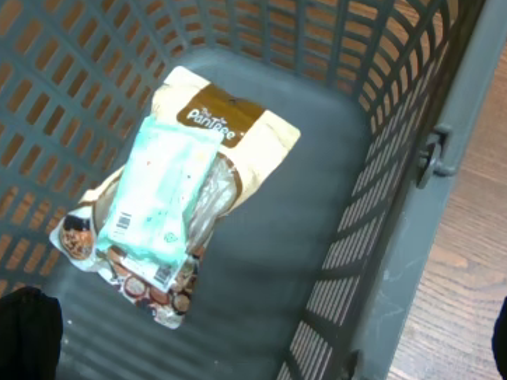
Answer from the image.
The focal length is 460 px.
Operator: To make the centring error on the grey basket located at [336, 4] worse, should the camera be rotated left or right?
Robot: left
Operator: Where would you grab the grey basket located at [336, 4], its left or right side, to pull it out toward the nearest side edge of the image?
Robot: right
